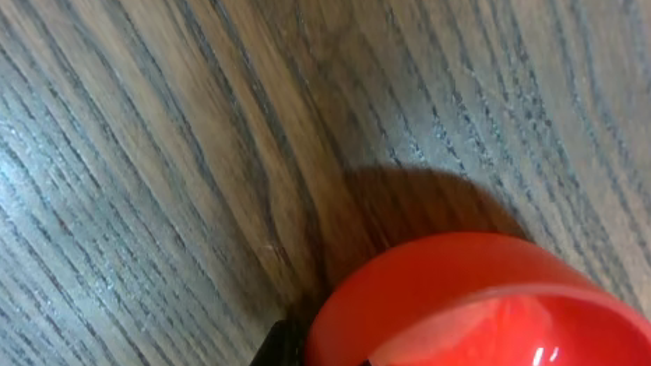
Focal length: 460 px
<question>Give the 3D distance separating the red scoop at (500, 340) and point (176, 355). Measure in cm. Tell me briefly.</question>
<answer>About 7.2 cm.</answer>
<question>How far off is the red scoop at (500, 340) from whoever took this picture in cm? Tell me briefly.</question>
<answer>Roughly 10.2 cm.</answer>
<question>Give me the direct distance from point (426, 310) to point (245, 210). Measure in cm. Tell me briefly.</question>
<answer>Roughly 3.8 cm in a straight line.</answer>
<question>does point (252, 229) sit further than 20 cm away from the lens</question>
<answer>No</answer>
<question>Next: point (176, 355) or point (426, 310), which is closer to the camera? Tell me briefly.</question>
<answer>I'd say point (426, 310).</answer>
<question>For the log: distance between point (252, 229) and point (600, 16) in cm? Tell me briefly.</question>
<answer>Just about 7.6 cm.</answer>
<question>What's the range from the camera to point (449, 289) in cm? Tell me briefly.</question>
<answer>Close to 7.7 cm.</answer>
